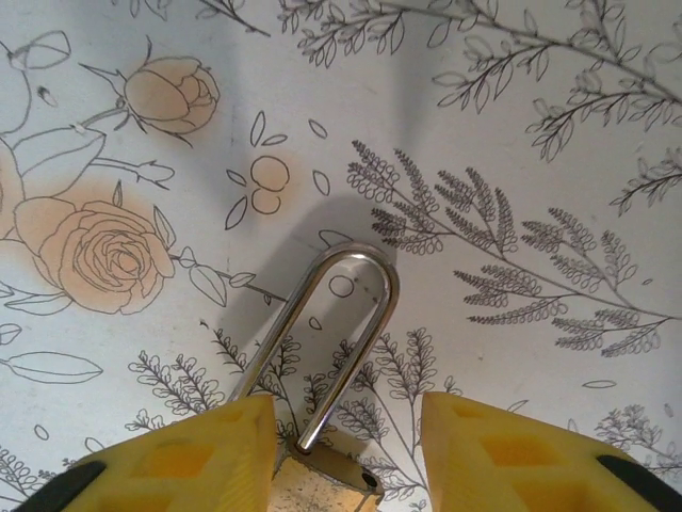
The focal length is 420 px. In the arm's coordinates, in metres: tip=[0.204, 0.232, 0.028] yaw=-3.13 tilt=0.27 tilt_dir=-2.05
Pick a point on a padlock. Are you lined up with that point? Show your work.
Padlock: at (320, 482)
Going straight down, the gripper lands at: (340, 381)
Gap right in the image ≈ -0.006 m
Gap up in the image ≈ -0.028 m
Image right, in the arm's axes = (cos(yaw), sin(yaw)) = (cos(-3.13), sin(-3.13)) = (-1.000, -0.012)
Image up, in the arm's axes = (-sin(yaw), cos(yaw)) = (0.012, -1.000)
Move = gap right × image right + gap up × image up = -0.006 × (-1.000, -0.012) + (-0.028) × (0.012, -1.000) = (0.006, 0.028) m
Target = tip + move = (0.204, 0.232) + (0.006, 0.028) = (0.210, 0.260) m
Distance to move = √(0.006² + 0.028²) = 0.029 m
Lined up (within 0.02 m)? 0.029 ≥ 0.02, so no
